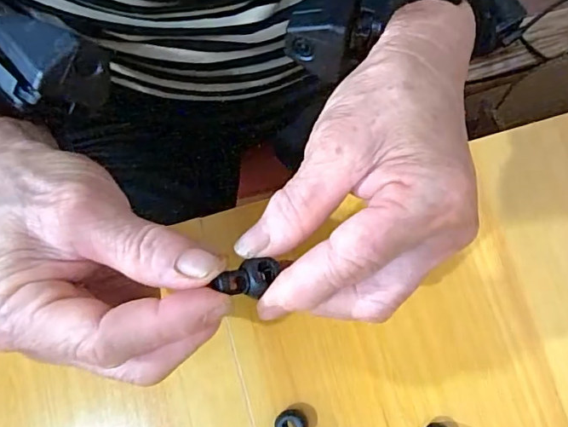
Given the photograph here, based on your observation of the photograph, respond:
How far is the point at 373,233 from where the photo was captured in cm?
16.2

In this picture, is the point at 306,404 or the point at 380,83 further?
the point at 306,404

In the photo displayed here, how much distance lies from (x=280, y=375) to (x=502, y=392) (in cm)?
12.4

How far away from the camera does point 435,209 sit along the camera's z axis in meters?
0.156

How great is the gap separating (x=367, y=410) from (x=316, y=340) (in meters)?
0.047

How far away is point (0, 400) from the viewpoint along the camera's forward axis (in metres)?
0.280

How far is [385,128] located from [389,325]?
0.444ft

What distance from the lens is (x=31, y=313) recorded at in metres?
0.175

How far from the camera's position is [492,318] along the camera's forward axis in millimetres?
258

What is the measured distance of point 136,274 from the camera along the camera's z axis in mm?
184

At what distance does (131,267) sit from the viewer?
184 mm

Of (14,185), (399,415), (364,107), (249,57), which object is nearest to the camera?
(364,107)

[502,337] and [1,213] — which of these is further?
[502,337]

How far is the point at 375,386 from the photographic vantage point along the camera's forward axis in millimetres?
257

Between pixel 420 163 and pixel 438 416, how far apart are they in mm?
162

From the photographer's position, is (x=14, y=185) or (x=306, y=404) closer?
(x=14, y=185)

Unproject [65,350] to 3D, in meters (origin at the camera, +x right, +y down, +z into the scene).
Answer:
(-0.073, 0.047, 0.171)

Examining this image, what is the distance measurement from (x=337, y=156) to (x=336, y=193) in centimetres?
1.5

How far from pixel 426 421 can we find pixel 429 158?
0.533 ft

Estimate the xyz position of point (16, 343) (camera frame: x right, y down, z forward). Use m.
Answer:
(-0.091, 0.046, 0.176)

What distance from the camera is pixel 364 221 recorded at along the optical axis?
16.4 centimetres

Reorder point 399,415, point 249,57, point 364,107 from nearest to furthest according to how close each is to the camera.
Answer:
1. point 364,107
2. point 399,415
3. point 249,57

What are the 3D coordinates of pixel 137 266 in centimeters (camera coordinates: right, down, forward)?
(-5.2, 2.0, 18.3)
